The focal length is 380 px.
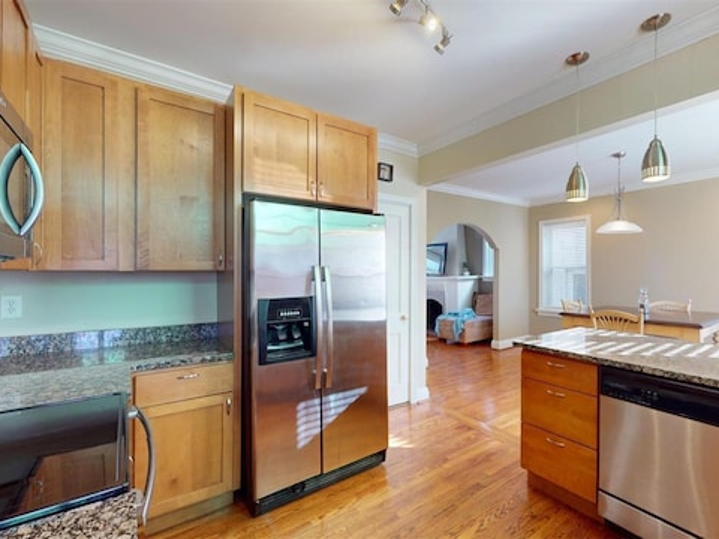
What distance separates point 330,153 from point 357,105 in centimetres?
67

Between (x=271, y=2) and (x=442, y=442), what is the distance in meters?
3.02

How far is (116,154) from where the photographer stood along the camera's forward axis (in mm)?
2147

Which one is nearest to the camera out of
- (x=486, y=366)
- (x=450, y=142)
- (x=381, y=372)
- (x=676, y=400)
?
(x=676, y=400)

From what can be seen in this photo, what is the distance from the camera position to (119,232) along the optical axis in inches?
84.9

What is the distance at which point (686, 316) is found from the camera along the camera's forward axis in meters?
3.38

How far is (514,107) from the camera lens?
273 cm

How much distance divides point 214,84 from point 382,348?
6.92 ft

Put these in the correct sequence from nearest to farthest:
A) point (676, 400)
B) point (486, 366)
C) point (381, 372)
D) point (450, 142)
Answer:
point (676, 400)
point (381, 372)
point (450, 142)
point (486, 366)

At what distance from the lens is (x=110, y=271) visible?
7.56 feet

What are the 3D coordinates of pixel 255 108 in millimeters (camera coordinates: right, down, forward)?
(-575, -916, 2229)

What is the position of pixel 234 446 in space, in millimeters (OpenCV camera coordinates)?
(-684, 997, 2212)

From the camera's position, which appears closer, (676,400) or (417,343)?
(676,400)

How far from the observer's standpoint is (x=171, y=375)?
6.70 feet

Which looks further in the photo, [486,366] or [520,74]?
[486,366]

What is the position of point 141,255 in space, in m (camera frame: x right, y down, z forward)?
(-1.17, -0.08, 2.20)

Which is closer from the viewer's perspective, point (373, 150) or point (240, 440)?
point (240, 440)

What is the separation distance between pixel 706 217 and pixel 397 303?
4.13m

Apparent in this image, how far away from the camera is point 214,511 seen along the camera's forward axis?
222 cm

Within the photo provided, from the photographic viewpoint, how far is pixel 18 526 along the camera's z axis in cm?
82

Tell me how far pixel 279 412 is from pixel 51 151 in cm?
173

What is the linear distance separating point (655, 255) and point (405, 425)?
429cm

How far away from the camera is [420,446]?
285cm
